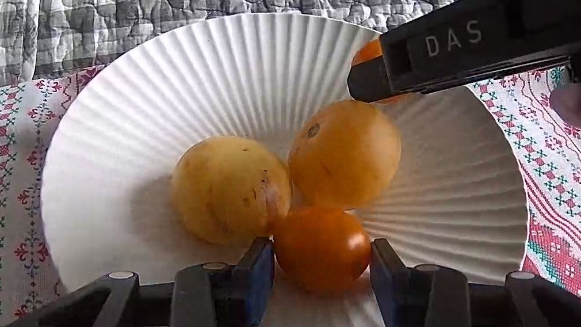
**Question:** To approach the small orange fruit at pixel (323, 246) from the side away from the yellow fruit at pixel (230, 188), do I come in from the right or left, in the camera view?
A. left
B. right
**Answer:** B. right

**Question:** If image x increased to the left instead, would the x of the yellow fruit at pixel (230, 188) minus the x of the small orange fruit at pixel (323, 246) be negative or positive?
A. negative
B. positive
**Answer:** B. positive

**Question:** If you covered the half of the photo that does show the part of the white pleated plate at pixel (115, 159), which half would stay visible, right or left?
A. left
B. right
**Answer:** B. right

